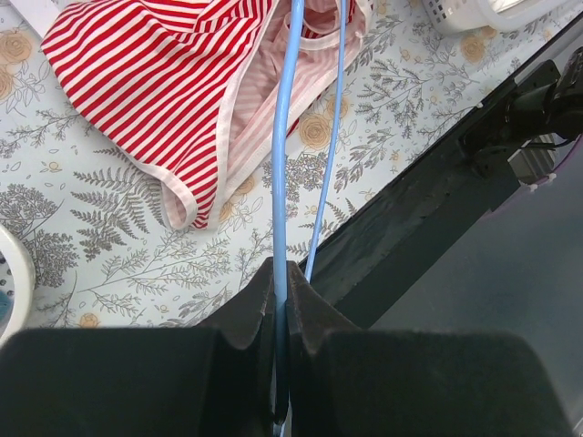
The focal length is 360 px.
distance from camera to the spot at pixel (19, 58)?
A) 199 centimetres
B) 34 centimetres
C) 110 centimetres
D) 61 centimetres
B) 34 centimetres
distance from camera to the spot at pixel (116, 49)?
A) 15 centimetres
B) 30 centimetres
B) 30 centimetres
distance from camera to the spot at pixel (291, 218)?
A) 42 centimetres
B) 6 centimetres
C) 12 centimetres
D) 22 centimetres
A) 42 centimetres
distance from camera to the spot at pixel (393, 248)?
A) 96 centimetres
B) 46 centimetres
B) 46 centimetres
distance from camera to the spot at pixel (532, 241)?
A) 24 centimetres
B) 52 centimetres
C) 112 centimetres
B) 52 centimetres
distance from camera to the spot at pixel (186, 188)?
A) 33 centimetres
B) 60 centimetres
A) 33 centimetres
